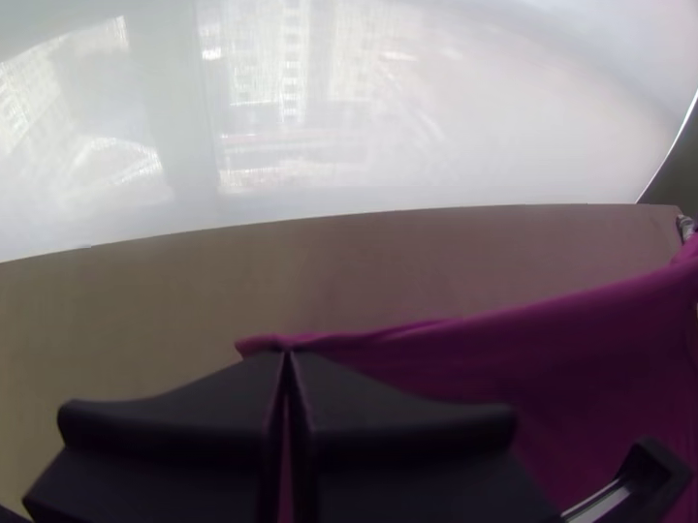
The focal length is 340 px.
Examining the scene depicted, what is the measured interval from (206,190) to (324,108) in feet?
0.669

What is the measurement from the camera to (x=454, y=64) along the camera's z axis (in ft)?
1.281

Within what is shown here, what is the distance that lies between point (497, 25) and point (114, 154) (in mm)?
557

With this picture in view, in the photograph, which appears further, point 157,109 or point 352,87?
point 352,87

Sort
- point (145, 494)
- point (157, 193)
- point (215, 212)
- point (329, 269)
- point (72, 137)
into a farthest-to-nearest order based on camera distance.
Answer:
1. point (215, 212)
2. point (157, 193)
3. point (72, 137)
4. point (329, 269)
5. point (145, 494)

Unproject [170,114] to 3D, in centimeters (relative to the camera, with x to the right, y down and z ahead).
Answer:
(-20.9, -18.3, 33.6)

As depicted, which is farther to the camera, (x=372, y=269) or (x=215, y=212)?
(x=215, y=212)

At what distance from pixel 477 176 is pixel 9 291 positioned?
66.5cm

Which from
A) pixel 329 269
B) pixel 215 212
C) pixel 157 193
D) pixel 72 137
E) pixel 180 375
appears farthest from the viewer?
pixel 215 212

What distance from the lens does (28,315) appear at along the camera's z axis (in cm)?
16.0

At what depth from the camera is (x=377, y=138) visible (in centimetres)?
45.8

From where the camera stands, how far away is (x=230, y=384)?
0.062 m

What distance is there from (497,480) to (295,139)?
0.444m

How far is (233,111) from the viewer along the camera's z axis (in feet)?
1.202

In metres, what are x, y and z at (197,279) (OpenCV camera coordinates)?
(-0.100, 0.012, 0.206)

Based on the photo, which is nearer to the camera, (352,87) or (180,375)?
(180,375)

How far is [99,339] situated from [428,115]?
476 millimetres

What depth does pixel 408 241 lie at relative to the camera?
25.4cm

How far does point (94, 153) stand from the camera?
329 millimetres

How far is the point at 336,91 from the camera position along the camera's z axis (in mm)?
387

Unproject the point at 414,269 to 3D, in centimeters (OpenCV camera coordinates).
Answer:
(4.8, 0.6, 23.9)

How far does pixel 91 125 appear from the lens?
0.298 m

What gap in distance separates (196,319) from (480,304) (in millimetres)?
195
